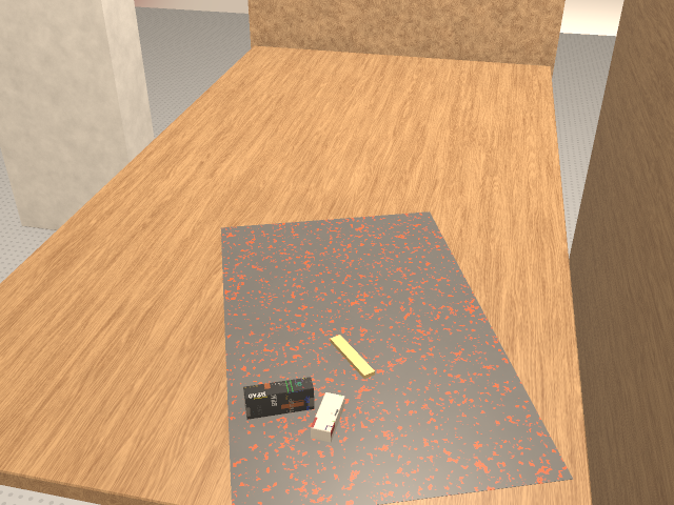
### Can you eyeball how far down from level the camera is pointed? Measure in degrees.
33

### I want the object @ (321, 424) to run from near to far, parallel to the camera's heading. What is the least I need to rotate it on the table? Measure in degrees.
16

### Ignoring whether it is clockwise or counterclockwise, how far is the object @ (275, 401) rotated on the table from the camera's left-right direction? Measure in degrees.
12

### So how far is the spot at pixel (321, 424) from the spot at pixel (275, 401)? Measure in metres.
0.073

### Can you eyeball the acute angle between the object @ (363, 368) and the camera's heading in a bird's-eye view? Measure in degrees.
31

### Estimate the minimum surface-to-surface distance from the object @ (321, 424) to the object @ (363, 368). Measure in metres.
0.062

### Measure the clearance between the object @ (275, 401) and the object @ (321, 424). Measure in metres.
0.011

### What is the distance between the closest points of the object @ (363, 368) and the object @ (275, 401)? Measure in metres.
0.084

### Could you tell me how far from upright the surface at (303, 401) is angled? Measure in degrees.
0

